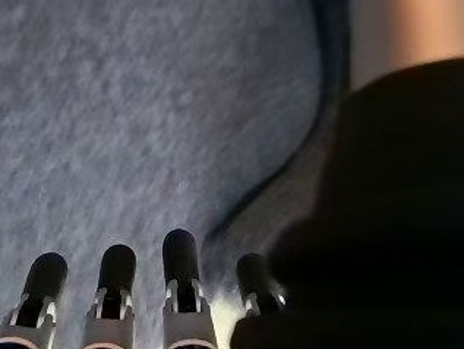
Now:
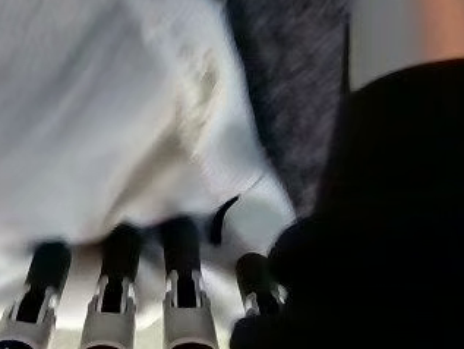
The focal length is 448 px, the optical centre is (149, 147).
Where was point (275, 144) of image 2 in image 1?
out of view
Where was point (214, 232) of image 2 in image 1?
out of view
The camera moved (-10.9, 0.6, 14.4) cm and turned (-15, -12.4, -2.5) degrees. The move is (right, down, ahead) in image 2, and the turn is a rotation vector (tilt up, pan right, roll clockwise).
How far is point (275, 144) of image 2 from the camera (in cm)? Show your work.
Same point in image 1: out of view, so can't triangulate
Depth by eye ≈ 17.4 cm
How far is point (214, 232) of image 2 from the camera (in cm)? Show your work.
Same point in image 1: out of view, so can't triangulate
Depth by eye ≈ 15.8 cm
